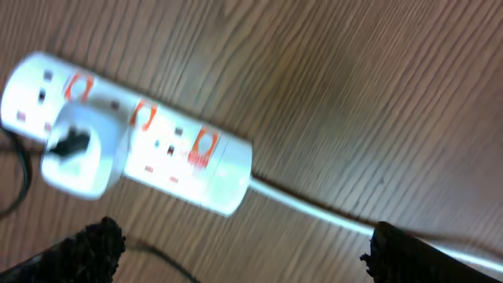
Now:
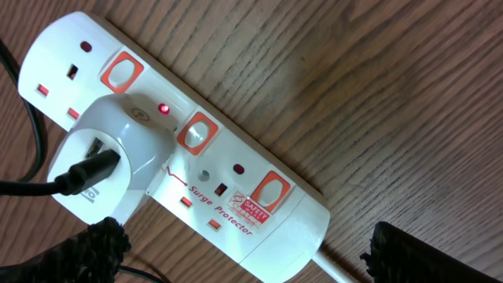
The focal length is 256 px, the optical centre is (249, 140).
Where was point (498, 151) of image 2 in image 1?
[346, 75]
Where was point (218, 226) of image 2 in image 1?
[177, 179]
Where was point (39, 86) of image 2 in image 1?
[18, 113]
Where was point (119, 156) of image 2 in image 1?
[89, 133]
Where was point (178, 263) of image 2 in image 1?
[161, 231]
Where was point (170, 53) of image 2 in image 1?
[111, 68]
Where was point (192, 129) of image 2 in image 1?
[138, 114]
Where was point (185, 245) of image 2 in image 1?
[162, 213]
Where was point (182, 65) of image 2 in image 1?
[123, 74]
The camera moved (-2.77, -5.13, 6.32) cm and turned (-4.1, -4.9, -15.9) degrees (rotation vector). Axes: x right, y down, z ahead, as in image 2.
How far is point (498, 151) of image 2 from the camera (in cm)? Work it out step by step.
Match in image 1: (346, 75)
Lens distortion: small
Without the rotation = (346, 75) rotated by (4.1, 4.9, 15.9) degrees = (391, 86)
Parallax in x = 391 - 498 = -107 px
Pixels from centre = 391 - 249 = 142 px
Depth = (focal length * move right - pixels from centre * move ahead) / parallax = (256 * (-2.77) - 142 * 6.32) / (-107) = (-709.12 - 897.44) / (-107) = -1606.56 / (-107) = 15.0 cm
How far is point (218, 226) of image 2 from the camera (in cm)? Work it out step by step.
Match in image 1: (177, 179)
Lens distortion: small
Without the rotation = (177, 179) rotated by (4.1, 4.9, 15.9) degrees = (195, 142)
Parallax in y = 142 - 226 = -84 px
Pixels from centre = 142 - 140 = 2 px
Depth = (focal length * move down - pixels from centre * move ahead) / parallax = (256 * (-5.13) - 2 * 6.32) / (-84) = (-1313.28 - 12.64) / (-84) = -1325.92 / (-84) = 15.8 cm
